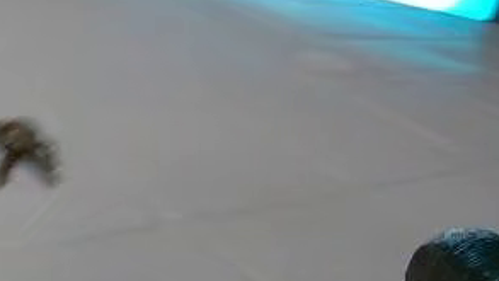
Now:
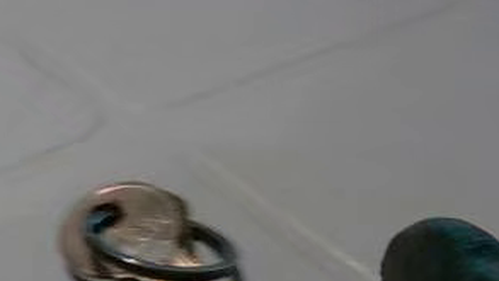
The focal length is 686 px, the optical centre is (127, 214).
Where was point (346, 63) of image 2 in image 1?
[130, 107]
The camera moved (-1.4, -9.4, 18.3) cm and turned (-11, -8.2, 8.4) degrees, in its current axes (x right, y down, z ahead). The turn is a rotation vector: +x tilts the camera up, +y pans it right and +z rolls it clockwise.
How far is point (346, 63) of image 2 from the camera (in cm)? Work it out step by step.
In image 1: (130, 107)
Lens distortion: small
Corrected for the turn = (130, 107) rotated by (11, 8.2, -8.4) degrees = (205, -42)
Parallax in x = 205 - 346 = -141 px
Pixels from centre = 205 - 127 = 78 px
Depth = (focal length × move right - pixels from centre × move ahead) / parallax = (686 × (-1.4) - 78 × 18.3) / (-141) = (-960.4 - 1427.4) / (-141) = -2387.8 / (-141) = 16.9 cm
